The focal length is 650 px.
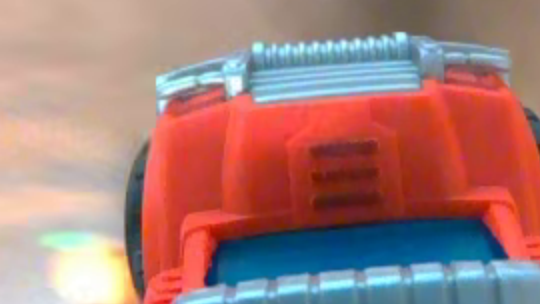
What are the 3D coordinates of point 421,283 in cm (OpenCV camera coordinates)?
(1.7, 1.5, 7.3)

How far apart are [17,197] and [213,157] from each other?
0.659 ft

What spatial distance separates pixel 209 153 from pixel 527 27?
21.6 cm

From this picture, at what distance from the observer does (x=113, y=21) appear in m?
0.272

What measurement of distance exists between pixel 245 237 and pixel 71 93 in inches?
7.98

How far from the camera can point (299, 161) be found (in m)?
0.086

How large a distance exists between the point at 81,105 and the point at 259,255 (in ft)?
0.666

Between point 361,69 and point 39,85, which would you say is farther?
point 39,85

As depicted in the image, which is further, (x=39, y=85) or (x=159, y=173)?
(x=39, y=85)

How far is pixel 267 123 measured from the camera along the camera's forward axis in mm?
88

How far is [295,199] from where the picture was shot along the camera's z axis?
85 millimetres

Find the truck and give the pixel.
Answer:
(345,205)

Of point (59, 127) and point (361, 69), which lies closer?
point (361, 69)

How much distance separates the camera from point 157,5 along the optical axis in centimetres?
27.2

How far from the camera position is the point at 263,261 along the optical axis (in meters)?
0.083

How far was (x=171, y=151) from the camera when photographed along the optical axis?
0.092 metres

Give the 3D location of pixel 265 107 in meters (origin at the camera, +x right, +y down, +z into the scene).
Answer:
(0.000, -0.006, 0.089)

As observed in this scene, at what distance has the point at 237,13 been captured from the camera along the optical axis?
0.270 m
